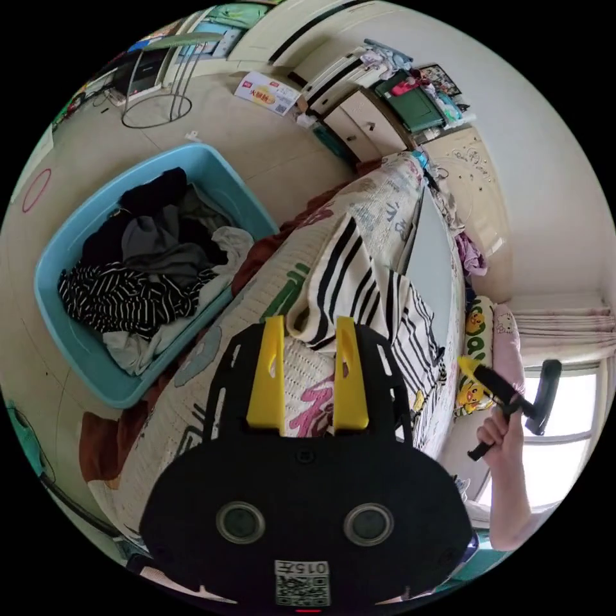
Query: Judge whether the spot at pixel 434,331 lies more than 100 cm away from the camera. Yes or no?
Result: No.
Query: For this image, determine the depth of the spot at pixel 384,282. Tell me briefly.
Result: 27.4 cm, roughly.
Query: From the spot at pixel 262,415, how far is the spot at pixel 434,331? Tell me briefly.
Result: Approximately 52.2 cm.
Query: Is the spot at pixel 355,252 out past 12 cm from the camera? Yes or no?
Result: Yes.
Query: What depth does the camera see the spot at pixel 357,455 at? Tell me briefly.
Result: 4.5 cm, roughly.
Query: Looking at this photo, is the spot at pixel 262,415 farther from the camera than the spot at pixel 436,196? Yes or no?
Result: No.
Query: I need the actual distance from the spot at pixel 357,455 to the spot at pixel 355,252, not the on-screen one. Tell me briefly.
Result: Straight line: 22.9 cm.
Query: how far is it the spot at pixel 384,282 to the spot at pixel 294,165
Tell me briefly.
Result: Somewhere around 84.1 cm.
